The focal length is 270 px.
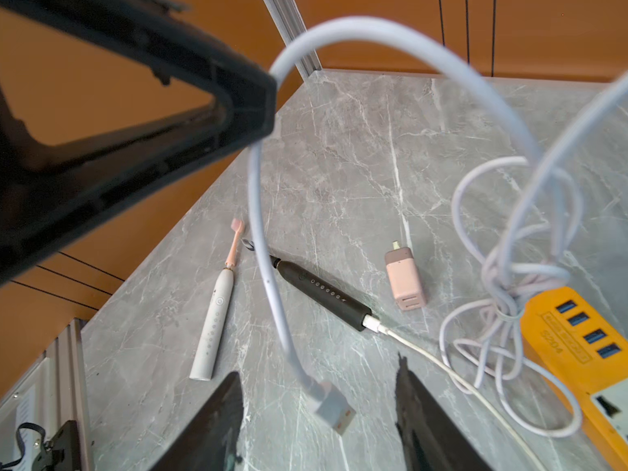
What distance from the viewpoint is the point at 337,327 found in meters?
0.303

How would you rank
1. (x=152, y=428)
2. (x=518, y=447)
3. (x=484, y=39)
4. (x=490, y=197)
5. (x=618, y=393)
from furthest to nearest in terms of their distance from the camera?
(x=484, y=39) > (x=152, y=428) > (x=490, y=197) > (x=518, y=447) > (x=618, y=393)

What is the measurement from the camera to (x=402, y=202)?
1.129 feet

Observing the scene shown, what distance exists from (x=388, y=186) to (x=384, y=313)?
0.160m

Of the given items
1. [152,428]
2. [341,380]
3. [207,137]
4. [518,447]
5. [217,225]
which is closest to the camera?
[207,137]

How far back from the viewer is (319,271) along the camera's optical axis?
0.351 m

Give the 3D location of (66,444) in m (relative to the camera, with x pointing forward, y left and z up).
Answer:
(0.392, 0.340, -0.268)

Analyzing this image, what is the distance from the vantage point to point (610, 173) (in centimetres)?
25.3

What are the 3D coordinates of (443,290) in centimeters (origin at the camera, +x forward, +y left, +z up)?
(27.1, -12.9, -5.1)

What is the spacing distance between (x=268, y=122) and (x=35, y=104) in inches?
21.72

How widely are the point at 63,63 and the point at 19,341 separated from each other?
470 millimetres

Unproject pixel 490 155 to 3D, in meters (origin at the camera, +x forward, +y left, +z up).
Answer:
(0.319, -0.211, 0.088)

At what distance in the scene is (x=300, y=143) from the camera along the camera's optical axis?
0.512 meters

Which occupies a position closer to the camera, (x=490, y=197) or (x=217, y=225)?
(x=490, y=197)

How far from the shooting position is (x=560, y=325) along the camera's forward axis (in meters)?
0.194

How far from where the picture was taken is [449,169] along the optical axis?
33.6 cm

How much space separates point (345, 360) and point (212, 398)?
0.223m

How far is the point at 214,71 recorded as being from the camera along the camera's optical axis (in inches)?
2.45

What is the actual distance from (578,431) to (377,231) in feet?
0.743

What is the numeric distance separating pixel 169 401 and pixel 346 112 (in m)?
0.493

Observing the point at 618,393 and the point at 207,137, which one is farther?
the point at 618,393

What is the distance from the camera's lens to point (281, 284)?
1.206 feet

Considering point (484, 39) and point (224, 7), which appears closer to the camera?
point (484, 39)
